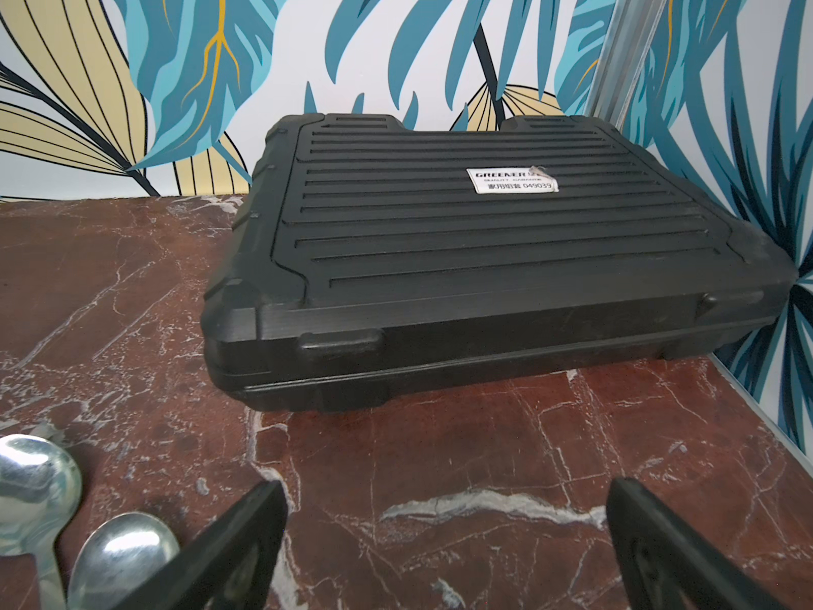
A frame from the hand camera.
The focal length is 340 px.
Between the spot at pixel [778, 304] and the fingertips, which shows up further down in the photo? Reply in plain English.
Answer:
In the photo, the fingertips appear further down.
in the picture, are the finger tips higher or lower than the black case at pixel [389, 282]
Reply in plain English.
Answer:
The finger tips are lower in the picture.
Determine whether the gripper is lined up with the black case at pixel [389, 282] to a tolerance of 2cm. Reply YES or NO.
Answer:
NO
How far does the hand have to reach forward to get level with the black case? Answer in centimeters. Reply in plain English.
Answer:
The gripper's remaining advance to be level with the black case is 10.3cm.
